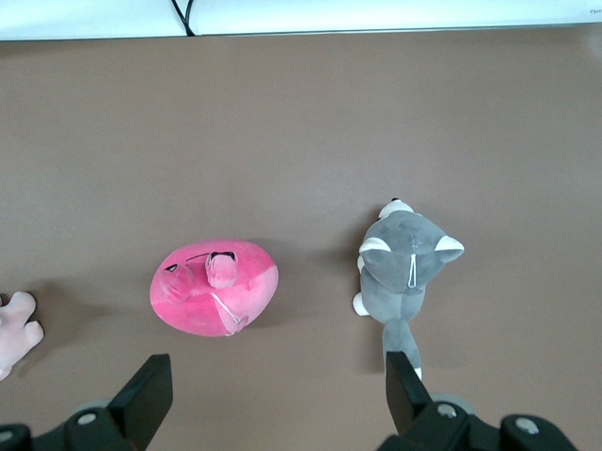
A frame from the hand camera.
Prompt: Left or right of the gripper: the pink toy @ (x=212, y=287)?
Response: Left

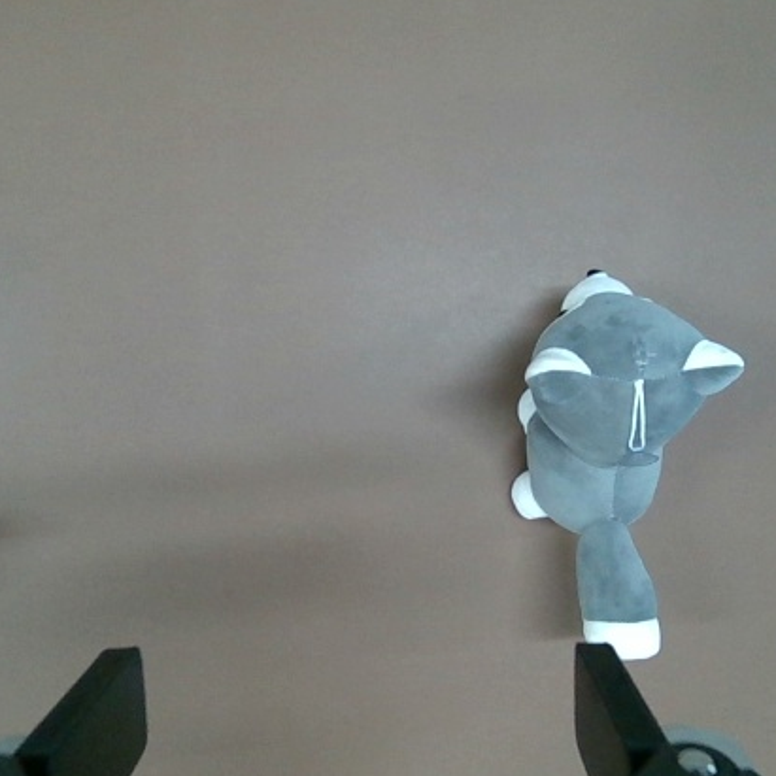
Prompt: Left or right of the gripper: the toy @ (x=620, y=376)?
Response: Right

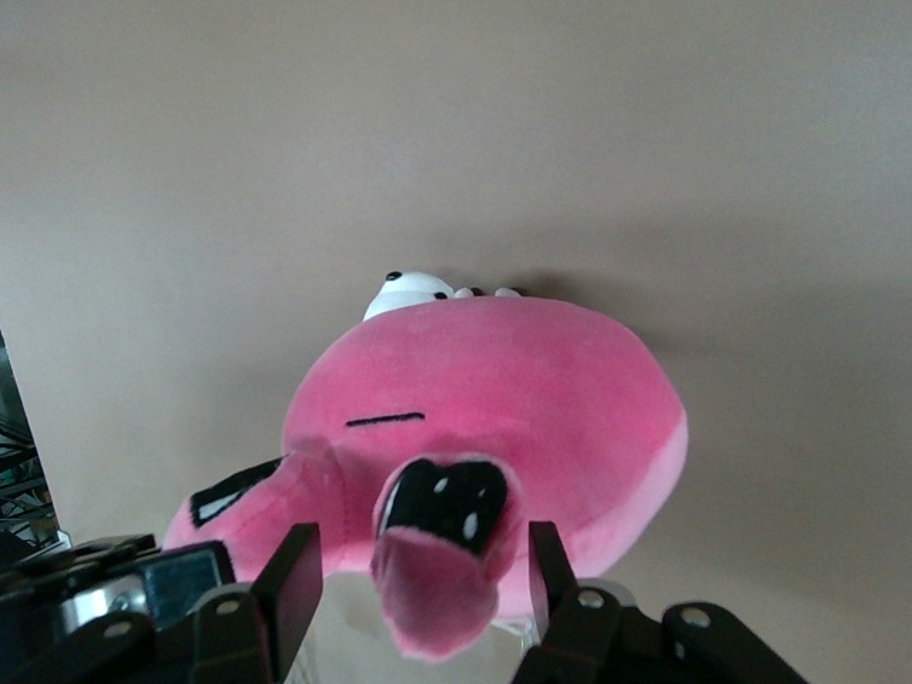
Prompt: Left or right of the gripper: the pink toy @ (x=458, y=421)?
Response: Right

